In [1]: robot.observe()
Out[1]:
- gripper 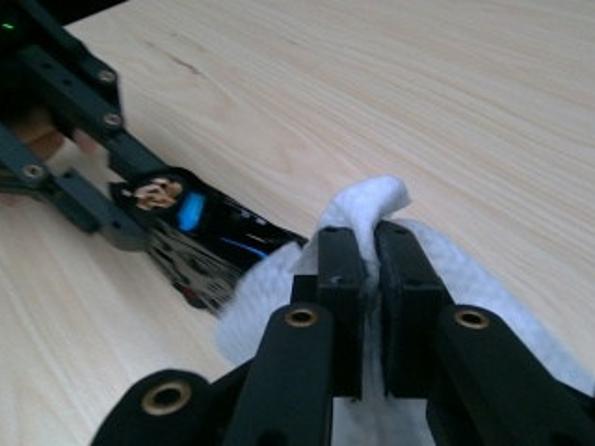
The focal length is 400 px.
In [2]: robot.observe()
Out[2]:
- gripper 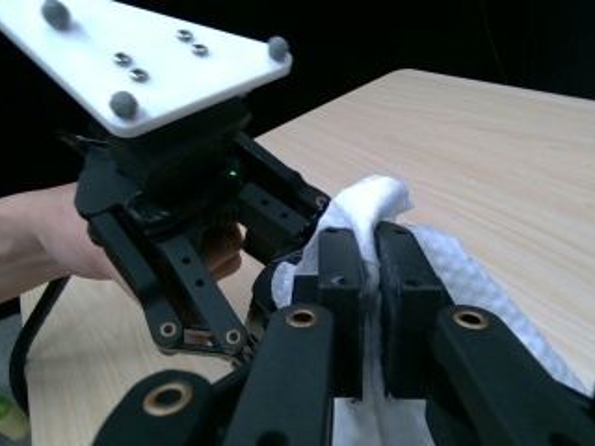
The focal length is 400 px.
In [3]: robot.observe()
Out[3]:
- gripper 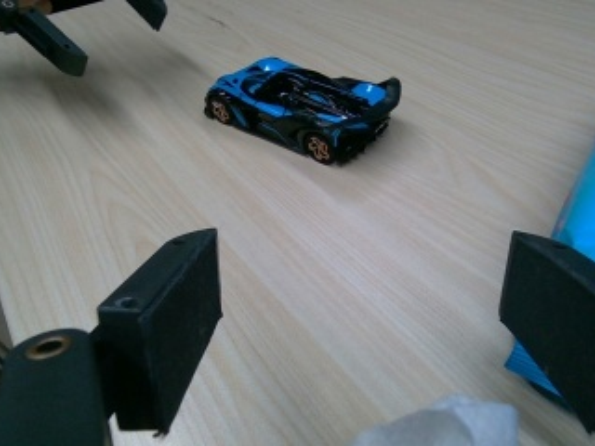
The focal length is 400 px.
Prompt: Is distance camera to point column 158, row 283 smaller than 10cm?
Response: yes

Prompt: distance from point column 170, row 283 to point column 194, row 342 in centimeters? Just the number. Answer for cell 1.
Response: 3.3

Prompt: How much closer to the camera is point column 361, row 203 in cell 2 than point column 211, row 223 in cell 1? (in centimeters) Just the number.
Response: 3.5

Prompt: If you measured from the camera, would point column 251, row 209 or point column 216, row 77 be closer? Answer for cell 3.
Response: point column 251, row 209

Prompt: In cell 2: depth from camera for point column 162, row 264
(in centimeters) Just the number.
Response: 15.9

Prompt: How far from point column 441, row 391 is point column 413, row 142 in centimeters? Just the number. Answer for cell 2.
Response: 42.1

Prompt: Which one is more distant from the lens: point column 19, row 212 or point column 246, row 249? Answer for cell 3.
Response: point column 19, row 212

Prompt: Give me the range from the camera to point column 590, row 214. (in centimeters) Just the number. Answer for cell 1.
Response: 19.5

